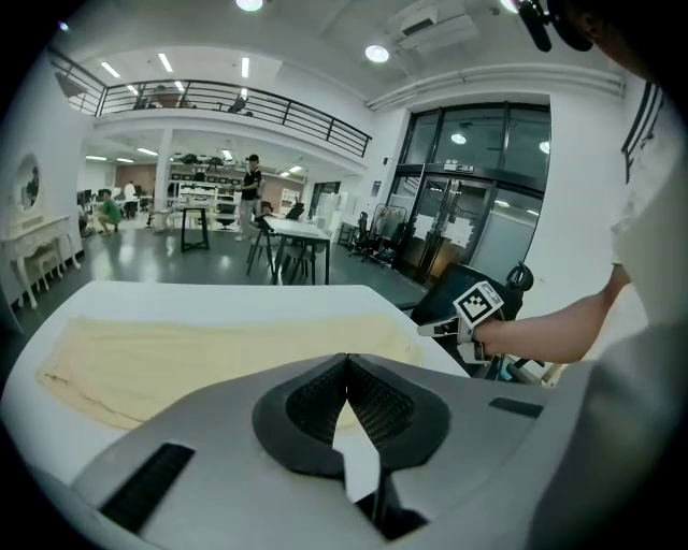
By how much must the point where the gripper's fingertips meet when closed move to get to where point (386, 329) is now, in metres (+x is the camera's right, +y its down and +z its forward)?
(0.120, 0.119, 0.370)

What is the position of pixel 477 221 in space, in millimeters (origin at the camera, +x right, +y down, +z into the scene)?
(2496, -981, 2485)

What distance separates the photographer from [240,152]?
404.4 cm

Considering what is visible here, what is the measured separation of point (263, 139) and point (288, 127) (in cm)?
75.5

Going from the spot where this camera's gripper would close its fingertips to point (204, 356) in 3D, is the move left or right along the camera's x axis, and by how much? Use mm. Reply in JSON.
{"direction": "left", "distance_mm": 288}

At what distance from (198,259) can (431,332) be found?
2.934m

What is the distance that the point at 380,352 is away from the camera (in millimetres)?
390

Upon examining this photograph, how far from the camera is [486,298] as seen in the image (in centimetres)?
24.7

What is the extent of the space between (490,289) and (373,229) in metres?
4.187

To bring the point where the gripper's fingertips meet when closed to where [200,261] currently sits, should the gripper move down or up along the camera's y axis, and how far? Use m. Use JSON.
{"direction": "up", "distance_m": 0.234}

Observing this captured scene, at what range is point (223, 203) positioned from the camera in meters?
3.625

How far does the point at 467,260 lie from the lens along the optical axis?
2.700 m

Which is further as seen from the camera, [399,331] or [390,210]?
[390,210]

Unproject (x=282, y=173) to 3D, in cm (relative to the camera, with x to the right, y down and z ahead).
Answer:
(-253.2, -405.3, 570.5)

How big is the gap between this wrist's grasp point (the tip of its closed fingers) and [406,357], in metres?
0.361

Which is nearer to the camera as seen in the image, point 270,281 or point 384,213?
point 270,281

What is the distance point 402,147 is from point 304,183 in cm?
427.5

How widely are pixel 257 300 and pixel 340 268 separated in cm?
283.7

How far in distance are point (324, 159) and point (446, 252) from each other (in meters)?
3.987

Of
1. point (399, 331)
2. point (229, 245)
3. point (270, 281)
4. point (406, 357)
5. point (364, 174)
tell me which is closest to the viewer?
point (406, 357)

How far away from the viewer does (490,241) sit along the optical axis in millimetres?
2357

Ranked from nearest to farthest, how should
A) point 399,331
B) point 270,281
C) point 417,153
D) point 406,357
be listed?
point 406,357 < point 399,331 < point 270,281 < point 417,153

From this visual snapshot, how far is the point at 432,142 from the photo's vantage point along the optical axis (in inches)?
120.40

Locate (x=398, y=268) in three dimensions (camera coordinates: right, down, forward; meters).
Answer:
(1.367, -0.149, 4.062)

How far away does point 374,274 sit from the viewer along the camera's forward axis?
3.478 m

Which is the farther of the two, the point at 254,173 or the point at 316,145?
the point at 316,145

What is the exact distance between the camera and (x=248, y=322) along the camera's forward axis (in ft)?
1.225
